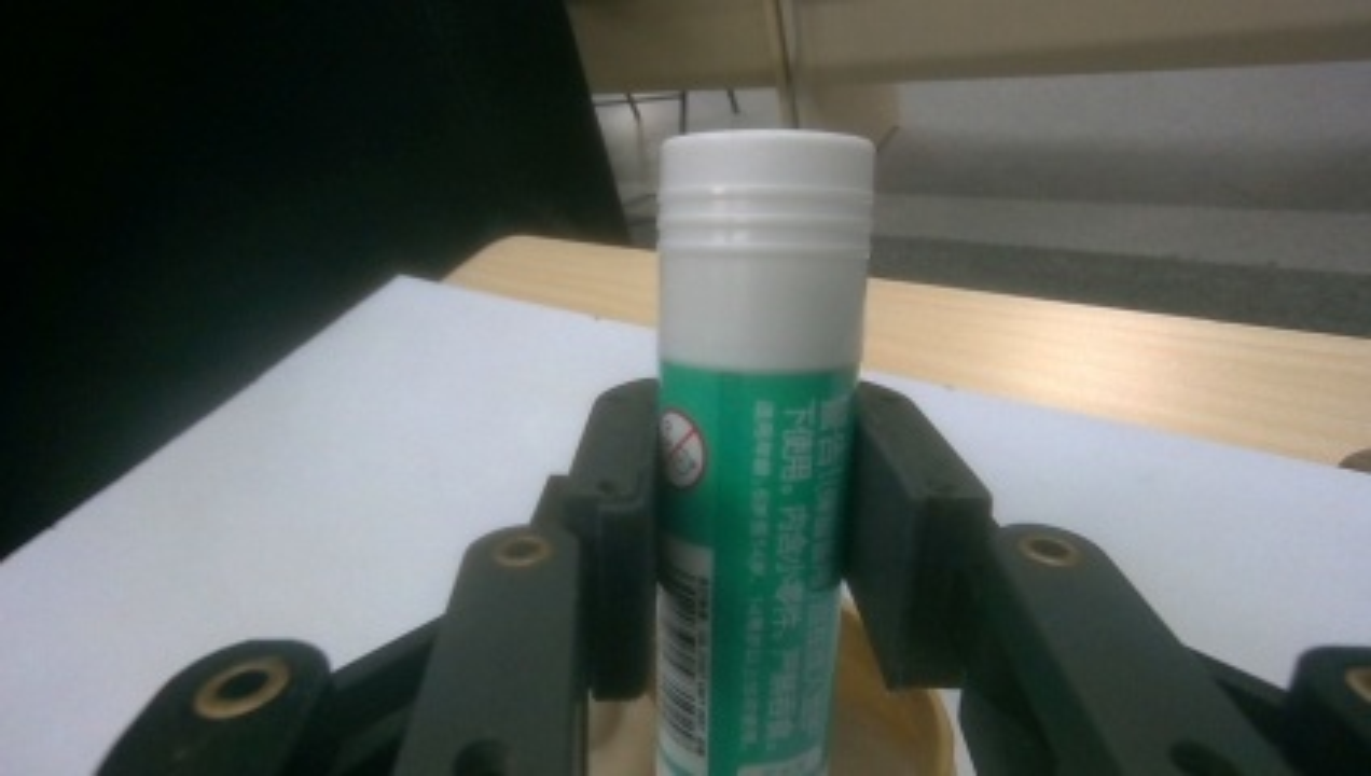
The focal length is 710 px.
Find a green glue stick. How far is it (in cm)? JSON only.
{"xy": [764, 221], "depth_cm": 7.4}
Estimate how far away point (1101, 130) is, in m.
1.804
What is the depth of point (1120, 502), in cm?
23.5
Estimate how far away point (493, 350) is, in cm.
40.5
